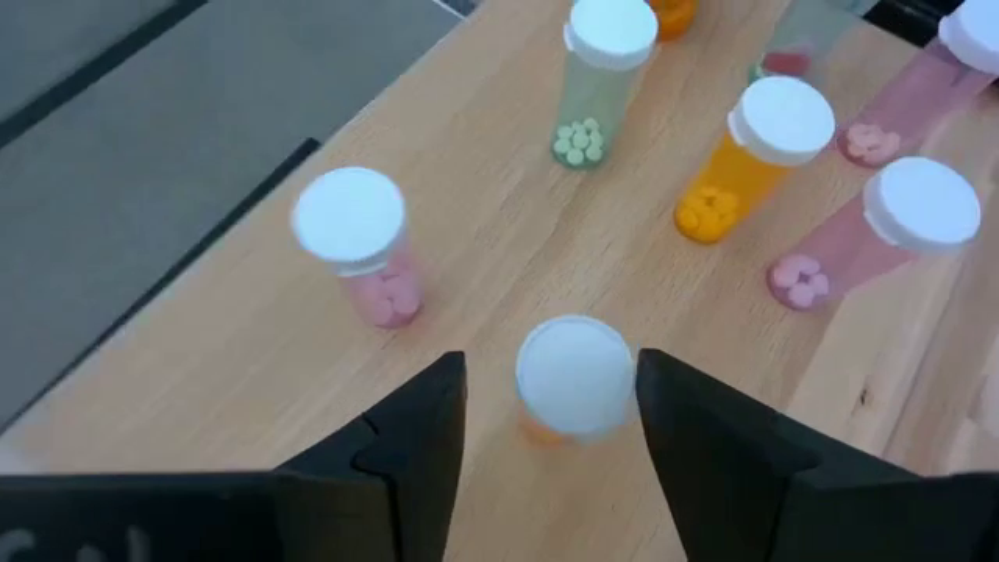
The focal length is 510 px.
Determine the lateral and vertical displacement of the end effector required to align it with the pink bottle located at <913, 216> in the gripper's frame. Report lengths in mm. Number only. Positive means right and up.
95, 28
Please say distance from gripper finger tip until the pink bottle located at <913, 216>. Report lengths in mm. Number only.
104
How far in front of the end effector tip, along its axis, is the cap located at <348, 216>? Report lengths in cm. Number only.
2.2
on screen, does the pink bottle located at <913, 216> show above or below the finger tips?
above
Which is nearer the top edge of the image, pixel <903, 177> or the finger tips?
pixel <903, 177>
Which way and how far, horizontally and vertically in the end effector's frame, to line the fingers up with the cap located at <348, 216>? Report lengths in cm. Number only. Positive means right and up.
-4.7, 3.0
